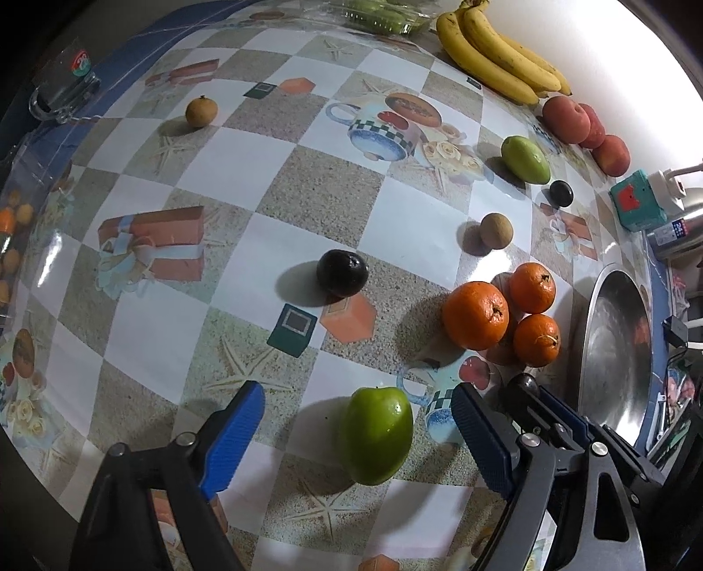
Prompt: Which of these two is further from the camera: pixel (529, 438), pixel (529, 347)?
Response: pixel (529, 347)

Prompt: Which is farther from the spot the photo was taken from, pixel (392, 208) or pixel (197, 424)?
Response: pixel (392, 208)

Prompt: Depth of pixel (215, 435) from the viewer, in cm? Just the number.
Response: 7.1

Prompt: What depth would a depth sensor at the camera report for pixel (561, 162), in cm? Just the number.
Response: 22.8

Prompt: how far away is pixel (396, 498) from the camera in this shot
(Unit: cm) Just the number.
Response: 14.0

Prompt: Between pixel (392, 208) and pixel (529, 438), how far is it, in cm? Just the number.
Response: 15.1

